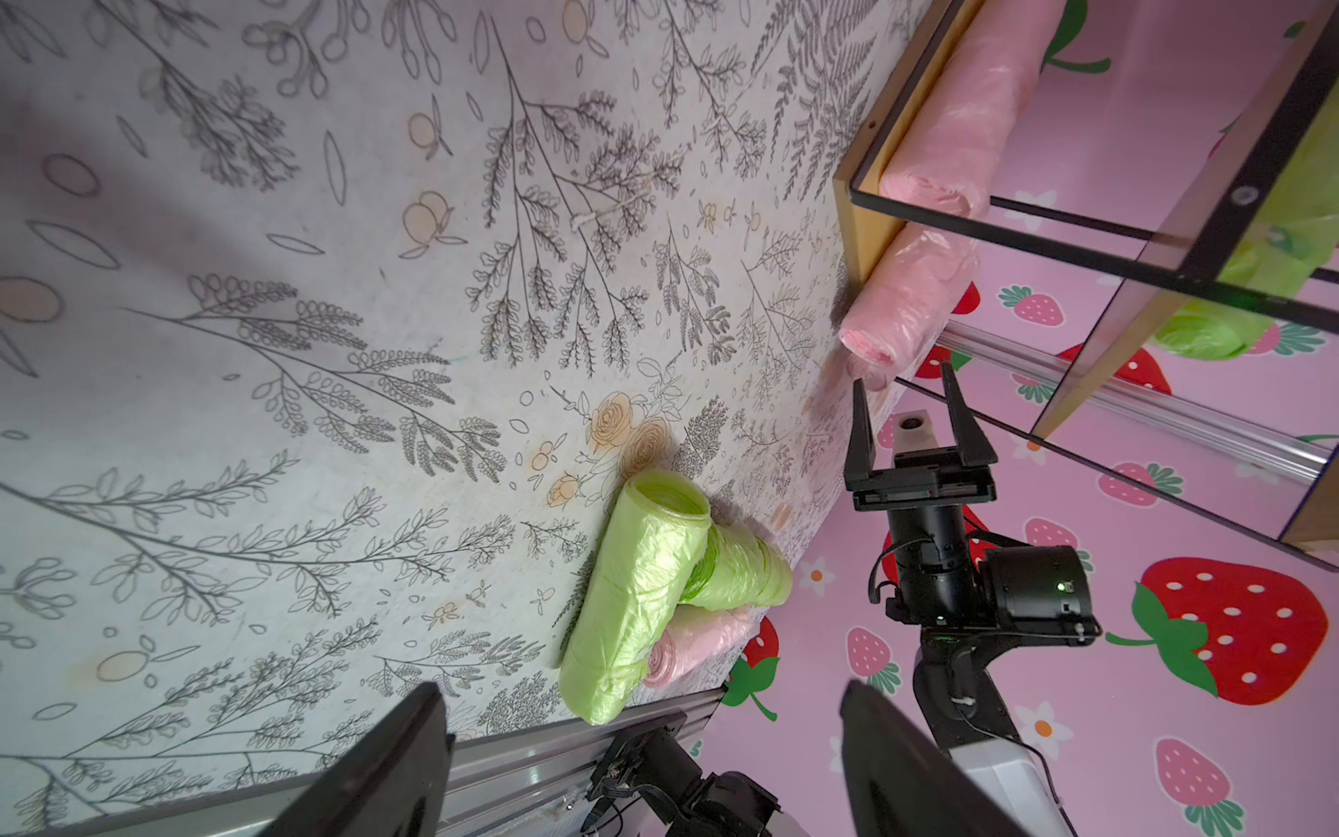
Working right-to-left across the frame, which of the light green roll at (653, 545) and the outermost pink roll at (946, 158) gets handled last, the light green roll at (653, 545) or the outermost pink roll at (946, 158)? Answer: The light green roll.
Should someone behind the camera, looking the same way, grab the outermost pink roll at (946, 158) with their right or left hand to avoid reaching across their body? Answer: Right.
